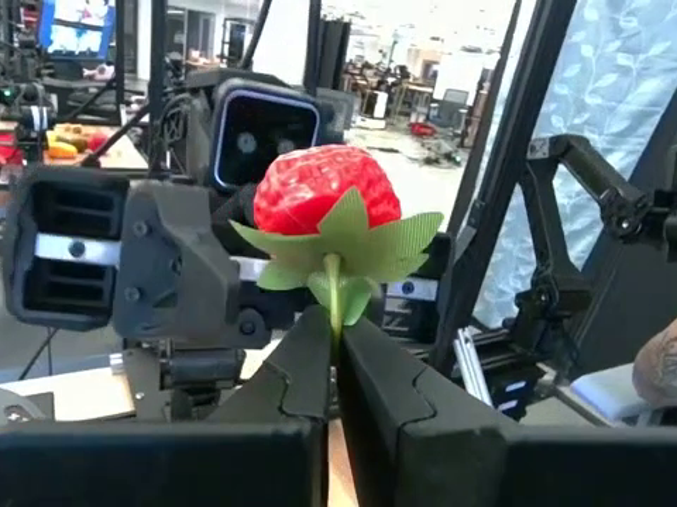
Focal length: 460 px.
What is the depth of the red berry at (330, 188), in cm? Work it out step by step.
Actual size ≈ 3.0 cm
Opposite edges: (256, 196), (389, 182)
Size in pixels = √((389 - 256)² + (196 - 182)²) = 134 px
Depth = focal length × actual size / size in pixels = 460 × 3.0 / 134 = 10.3 cm
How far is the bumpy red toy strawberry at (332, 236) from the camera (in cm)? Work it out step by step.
Actual size ≈ 3.6 cm
Opposite edges: (263, 178), (388, 282)
Size in pixels = √((388 - 263)² + (282 - 178)²) = 163 px
Depth = focal length × actual size / size in pixels = 460 × 3.6 / 163 = 10.2 cm
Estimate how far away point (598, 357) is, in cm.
212.3
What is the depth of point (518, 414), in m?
0.805
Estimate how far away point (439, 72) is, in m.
4.877
